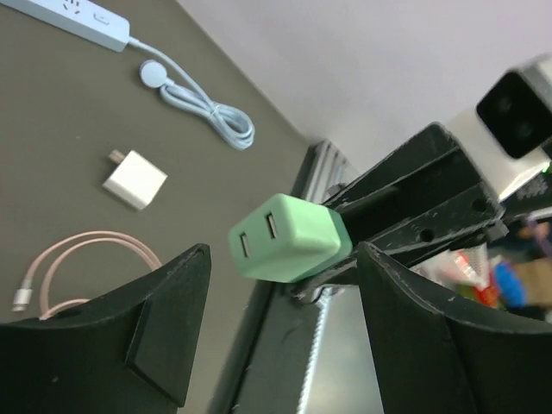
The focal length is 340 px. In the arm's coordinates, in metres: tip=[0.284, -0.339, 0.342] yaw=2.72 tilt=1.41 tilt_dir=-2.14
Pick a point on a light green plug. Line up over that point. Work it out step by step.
Light green plug: pixel (291, 237)
Spot straight below the gripper: (282, 250)
Error right in the image ≈ -0.006 m (measured in the arm's xy plane; from this camera angle, the point appears right of the landing spot)
Error up in the image ≈ 0.002 m
Image right, in the arm's axes = (cos(yaw), sin(yaw)) = (cos(2.72), sin(2.72)) = (-0.912, 0.409)
Image up, in the arm's axes = (-sin(yaw), cos(yaw)) = (-0.409, -0.912)
Move = error right · image right + error up · image up = -0.006 · (-0.912, 0.409) + 0.002 · (-0.409, -0.912) = (0.005, -0.004) m
Goal = tip + move = (0.284, -0.339) + (0.005, -0.004) = (0.289, -0.343) m
Length of the move = √(0.005² + (-0.004)²) = 0.006 m
Already lined up (within 0.02 m)? 0.006 < 0.02, so yes
